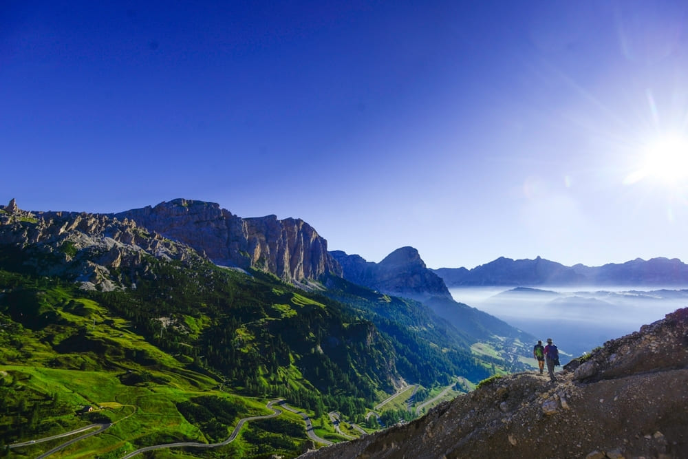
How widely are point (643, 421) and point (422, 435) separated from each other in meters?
15.6

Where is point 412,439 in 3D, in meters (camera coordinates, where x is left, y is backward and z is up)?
(-5.88, -28.22, -18.03)

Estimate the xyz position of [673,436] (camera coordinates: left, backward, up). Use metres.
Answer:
(-15.06, -15.02, -9.47)

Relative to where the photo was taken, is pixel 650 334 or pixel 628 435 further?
pixel 650 334

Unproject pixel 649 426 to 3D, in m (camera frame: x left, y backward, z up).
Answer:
(-14.95, -16.06, -9.62)

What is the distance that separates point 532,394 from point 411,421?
41.1 ft

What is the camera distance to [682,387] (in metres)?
16.8

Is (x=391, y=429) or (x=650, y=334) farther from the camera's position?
(x=391, y=429)

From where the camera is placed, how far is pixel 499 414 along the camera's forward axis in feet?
76.0

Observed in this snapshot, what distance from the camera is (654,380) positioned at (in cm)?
1791

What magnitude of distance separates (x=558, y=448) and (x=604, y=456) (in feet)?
7.62

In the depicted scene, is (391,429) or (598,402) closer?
(598,402)

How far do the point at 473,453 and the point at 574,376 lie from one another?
29.9 ft

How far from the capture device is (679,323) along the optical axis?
20688 millimetres

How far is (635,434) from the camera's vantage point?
53.0 ft

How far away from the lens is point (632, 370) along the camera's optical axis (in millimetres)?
20328

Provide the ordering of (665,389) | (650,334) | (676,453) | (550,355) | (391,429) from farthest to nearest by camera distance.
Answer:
(391,429) → (550,355) → (650,334) → (665,389) → (676,453)

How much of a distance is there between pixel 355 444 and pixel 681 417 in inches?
1097

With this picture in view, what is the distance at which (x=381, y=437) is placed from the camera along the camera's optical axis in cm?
3161

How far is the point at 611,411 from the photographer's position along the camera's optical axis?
17.7m

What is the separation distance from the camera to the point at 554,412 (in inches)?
760

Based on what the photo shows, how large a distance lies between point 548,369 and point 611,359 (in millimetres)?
5177

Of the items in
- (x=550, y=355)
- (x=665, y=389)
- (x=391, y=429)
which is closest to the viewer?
(x=665, y=389)
